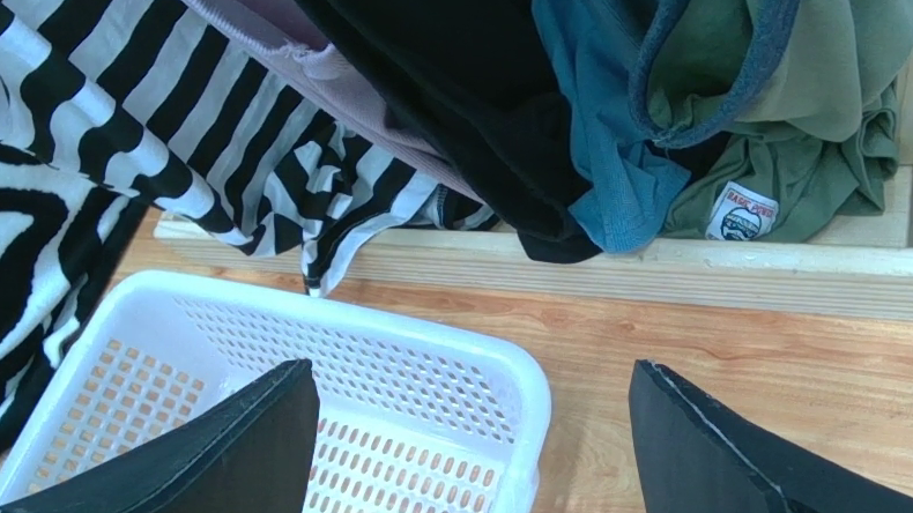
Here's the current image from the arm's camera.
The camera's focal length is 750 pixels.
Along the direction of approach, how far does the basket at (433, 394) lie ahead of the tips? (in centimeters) 14.5
